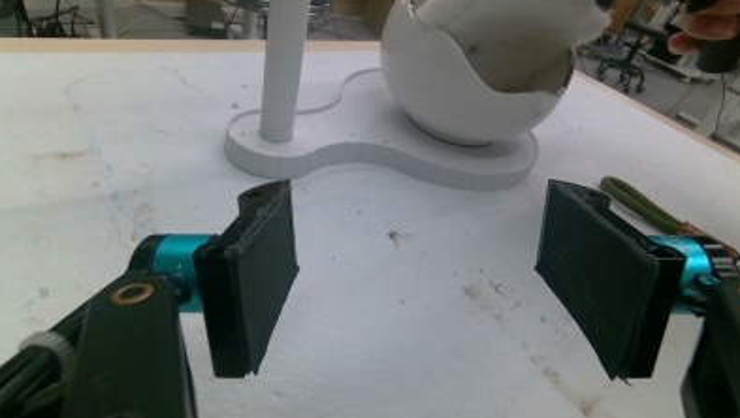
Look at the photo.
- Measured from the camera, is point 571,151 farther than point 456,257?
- yep
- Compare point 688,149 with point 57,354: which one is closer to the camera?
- Point 57,354 is closer.
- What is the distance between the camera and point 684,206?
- Approximately 34.7 cm.
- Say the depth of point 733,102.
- The depth is 215.7 cm.
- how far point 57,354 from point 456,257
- Somewhere around 19.1 cm.
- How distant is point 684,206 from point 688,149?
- Approximately 17.1 cm.
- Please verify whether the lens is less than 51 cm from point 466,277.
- yep
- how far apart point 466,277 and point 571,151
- They're about 23.1 cm apart.
